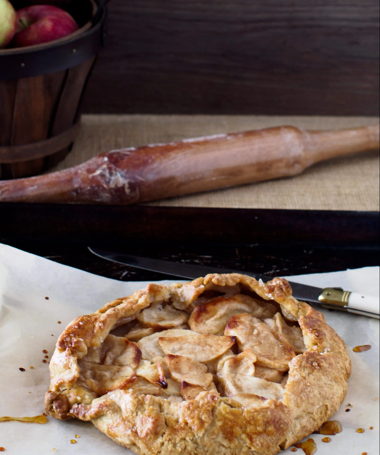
What is the depth value of the brass bolster on knife, in millimetres? Leave out the unit. 657
What's the as-the-crow-flies distance from point [255, 340] to the brass bolster on knife near [334, 296], in millimetres? Leave out the unit. 98
From where this photo was taken, how far away is the sticky syrup drop near [330, 428], in millimetres? Leave out the unit. 569
How far into the scene is point [196, 286], counting from the camera, in millimetres? Leave out the unit. 627
Tell me how far into the scene the caramelized apple slice near [224, 312] sits, measured from the camera. Measure in millimetres. Leave out the unit. 619
Along the viewing direction, how far away is point [132, 388], in millimetres? Leave out the unit. 558
